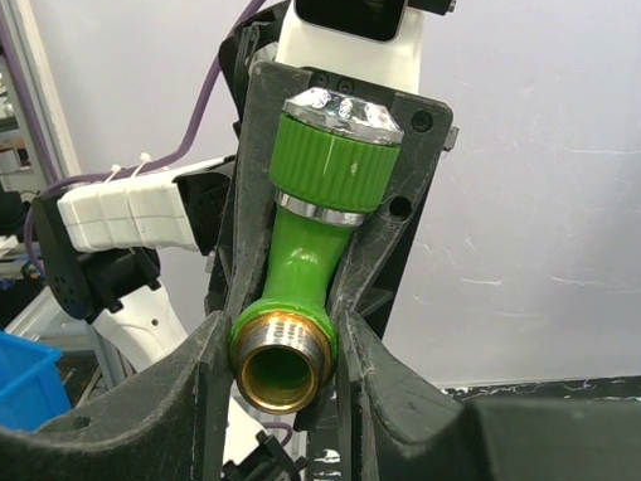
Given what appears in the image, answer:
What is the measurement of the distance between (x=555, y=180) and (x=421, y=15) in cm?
58.2

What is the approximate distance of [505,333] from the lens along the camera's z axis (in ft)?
2.70

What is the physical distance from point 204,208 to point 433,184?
0.44m

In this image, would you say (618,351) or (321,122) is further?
(618,351)

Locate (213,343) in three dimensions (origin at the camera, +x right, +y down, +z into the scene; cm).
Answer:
(-2.4, 2.3, 12.0)

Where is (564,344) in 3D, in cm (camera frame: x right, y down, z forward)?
(37.2, 15.8, 82.7)

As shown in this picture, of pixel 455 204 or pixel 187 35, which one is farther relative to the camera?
pixel 455 204

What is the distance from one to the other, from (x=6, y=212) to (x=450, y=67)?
1.21m

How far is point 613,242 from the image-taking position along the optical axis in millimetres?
755

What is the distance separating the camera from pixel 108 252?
0.50 metres

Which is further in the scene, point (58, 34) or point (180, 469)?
point (58, 34)

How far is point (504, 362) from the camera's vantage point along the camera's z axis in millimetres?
846

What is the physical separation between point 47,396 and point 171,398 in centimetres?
80.0

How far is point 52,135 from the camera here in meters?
0.69

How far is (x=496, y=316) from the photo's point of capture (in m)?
0.81

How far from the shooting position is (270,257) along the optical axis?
17.6cm

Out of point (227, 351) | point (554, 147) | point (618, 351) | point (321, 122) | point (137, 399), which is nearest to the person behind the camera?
point (137, 399)

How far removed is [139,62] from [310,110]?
590 mm

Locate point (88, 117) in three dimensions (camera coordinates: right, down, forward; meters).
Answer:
(-0.301, -0.159, 0.707)

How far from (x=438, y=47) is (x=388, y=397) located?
2.107 feet

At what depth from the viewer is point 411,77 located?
20.8 cm

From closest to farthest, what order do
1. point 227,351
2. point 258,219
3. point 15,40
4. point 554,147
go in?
point 227,351, point 258,219, point 15,40, point 554,147

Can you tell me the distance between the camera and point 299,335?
0.444 ft
